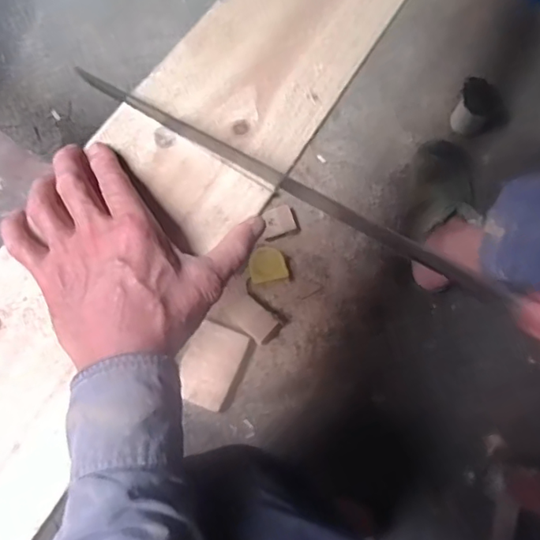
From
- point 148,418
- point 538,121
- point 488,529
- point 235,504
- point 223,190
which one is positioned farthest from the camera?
point 538,121

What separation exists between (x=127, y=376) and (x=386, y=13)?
0.35 meters

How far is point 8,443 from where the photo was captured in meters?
0.35

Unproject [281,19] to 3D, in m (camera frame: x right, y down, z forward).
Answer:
(0.009, -0.206, 0.456)

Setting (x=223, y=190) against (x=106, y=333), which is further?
(x=223, y=190)

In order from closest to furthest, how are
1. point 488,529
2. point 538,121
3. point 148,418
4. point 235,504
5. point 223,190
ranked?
1. point 148,418
2. point 235,504
3. point 223,190
4. point 488,529
5. point 538,121

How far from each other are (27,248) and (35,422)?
11.4 centimetres

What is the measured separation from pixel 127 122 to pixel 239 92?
89 mm

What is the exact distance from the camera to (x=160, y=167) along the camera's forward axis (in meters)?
0.41

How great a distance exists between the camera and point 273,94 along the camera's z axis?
0.43 metres

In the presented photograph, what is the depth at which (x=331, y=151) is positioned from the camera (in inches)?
37.22

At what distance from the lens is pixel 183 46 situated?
1.460 ft

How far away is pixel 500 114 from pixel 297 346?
0.53 metres

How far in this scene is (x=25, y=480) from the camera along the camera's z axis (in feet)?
1.14

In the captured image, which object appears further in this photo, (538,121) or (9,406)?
(538,121)

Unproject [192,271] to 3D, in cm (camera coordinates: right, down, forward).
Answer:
(-5.0, 0.1, 36.0)

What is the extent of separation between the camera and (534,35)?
1.01 m

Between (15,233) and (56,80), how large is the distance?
0.70m

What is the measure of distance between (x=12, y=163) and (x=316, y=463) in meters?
0.61

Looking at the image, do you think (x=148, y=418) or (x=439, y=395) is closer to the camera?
(x=148, y=418)

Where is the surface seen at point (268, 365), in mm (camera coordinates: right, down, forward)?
(-3, 145, 848)

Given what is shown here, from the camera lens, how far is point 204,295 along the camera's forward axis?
360mm

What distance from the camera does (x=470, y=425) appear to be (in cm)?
83.5
